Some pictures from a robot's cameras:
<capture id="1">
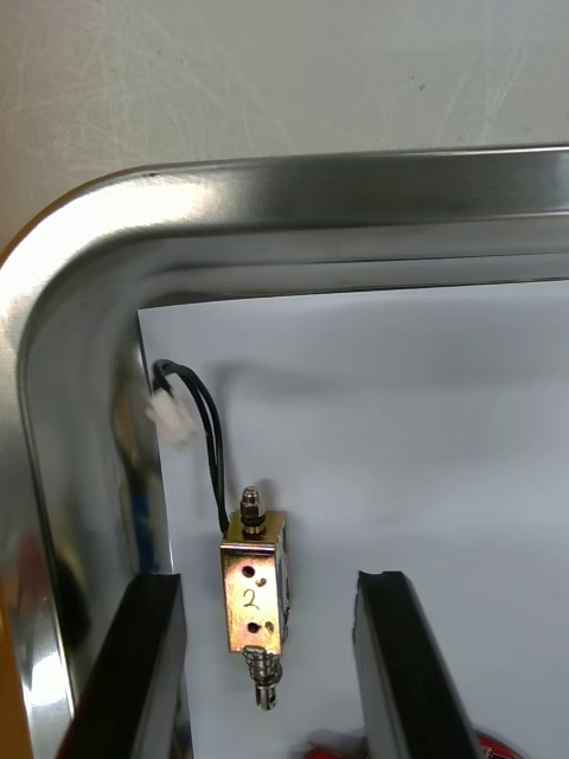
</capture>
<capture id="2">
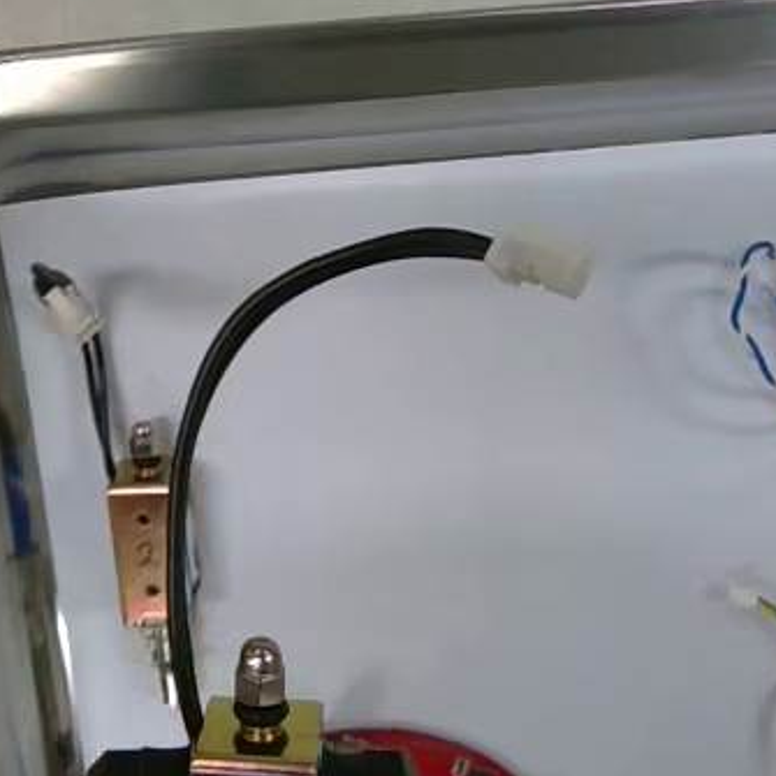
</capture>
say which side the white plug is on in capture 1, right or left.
left
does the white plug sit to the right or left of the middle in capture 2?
right
